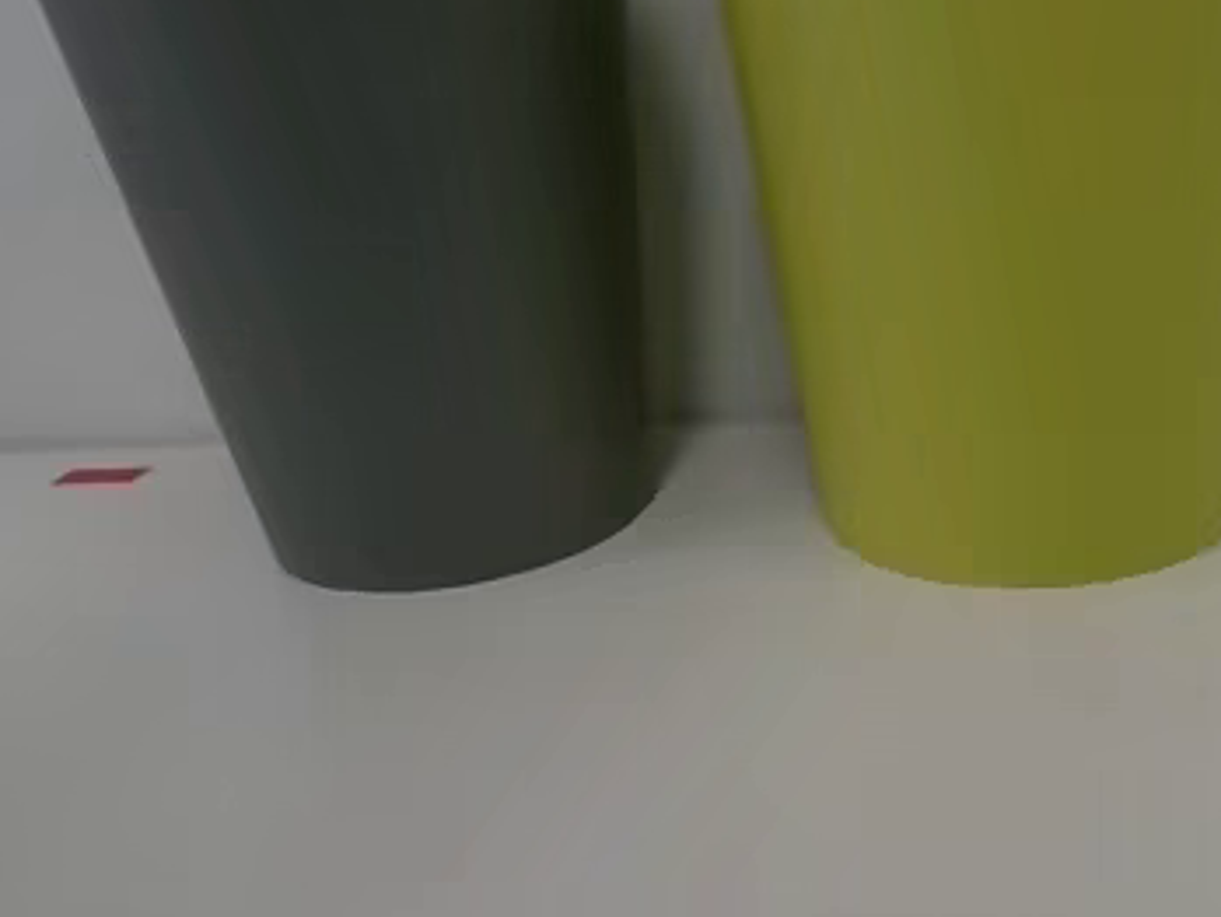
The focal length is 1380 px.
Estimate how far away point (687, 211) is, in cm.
58.0
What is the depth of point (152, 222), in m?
0.436
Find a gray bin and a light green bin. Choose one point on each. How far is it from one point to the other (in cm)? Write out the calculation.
Gray bin: at (376, 225), depth ~ 42.3 cm
Light green bin: at (1030, 166), depth ~ 38.1 cm
Difference in the image plane ~ 19.5 cm
Depth difference = 42.3 - 38.1 = 4.2 cm
Distance = sqrt(difference in the image plane**2 + depth difference**2) = sqrt(19.5**2 + 4.2**2) = 19.9 cm
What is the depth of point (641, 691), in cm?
42.1
